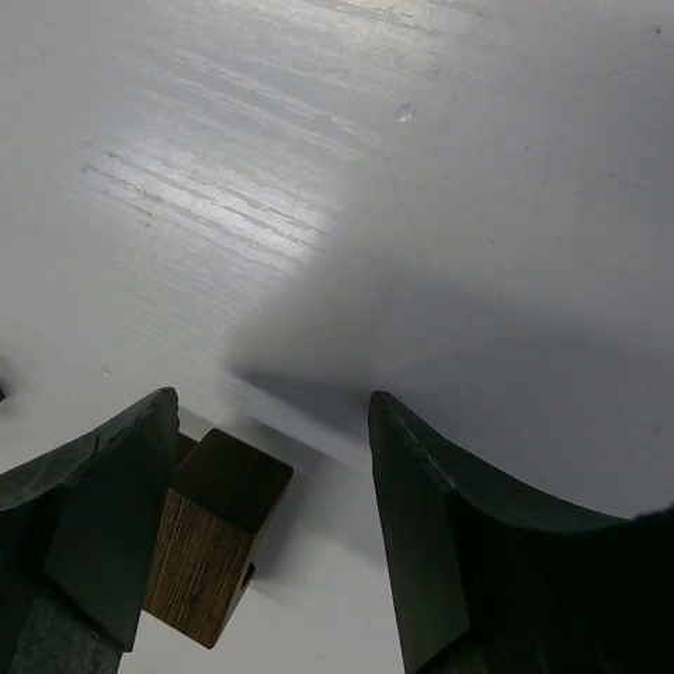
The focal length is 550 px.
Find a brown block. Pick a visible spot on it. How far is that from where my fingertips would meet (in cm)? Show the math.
Where the fingertips would meet: pixel (272, 402), depth ≈ 14.9 cm
Brown block: pixel (226, 492), depth ≈ 15.5 cm
Forward = object depth - fingertip depth = 15.5 - 14.9 = 0.6 cm
Right of the fingertips ≈ -1.3 cm
Down from the fingertips ≈ 2.6 cm
Total distance = √(forward² + right² + down²) = √(0.6² + (-1.3)² + 2.6²) = 3.0 cm
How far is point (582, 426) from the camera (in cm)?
13.0
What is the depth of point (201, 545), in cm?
15.3
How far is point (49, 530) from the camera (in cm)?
7.4
